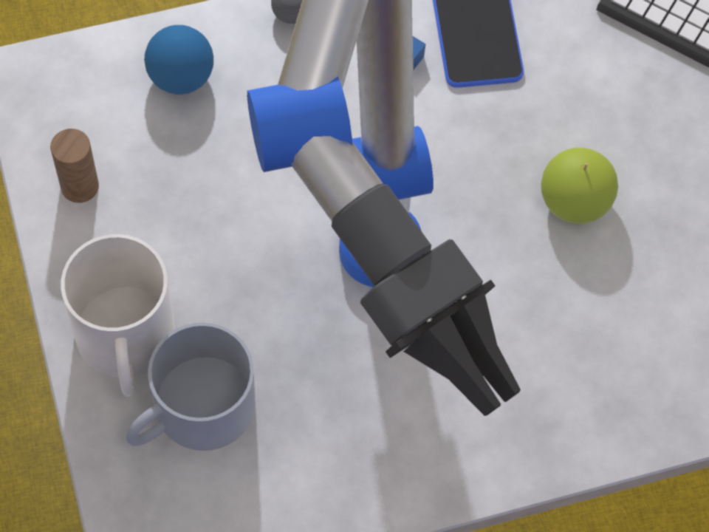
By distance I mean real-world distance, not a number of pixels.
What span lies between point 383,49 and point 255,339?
0.36 m

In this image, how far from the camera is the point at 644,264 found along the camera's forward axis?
1.68m

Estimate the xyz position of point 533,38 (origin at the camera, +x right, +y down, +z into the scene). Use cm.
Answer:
(17.8, -22.7, 177.7)

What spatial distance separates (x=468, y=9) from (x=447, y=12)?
0.02 m

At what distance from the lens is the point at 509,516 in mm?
1584

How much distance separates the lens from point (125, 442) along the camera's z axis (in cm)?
158.9

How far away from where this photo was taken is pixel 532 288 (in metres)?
1.66

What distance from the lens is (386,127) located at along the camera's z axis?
4.761 feet

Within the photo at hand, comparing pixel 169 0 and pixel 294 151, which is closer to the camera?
pixel 294 151

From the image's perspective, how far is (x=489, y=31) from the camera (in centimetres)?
176.9

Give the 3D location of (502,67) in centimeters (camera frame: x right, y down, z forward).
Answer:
(14.5, -19.5, 175.2)

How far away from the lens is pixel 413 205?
5.563 ft

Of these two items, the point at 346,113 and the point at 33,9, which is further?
the point at 33,9

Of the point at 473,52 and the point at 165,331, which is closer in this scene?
the point at 165,331

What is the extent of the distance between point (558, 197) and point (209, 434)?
39.0 centimetres

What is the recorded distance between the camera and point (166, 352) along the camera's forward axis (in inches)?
61.80

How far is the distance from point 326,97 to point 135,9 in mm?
1670

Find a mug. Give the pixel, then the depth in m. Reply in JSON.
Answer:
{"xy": [117, 298], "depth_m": 1.641}
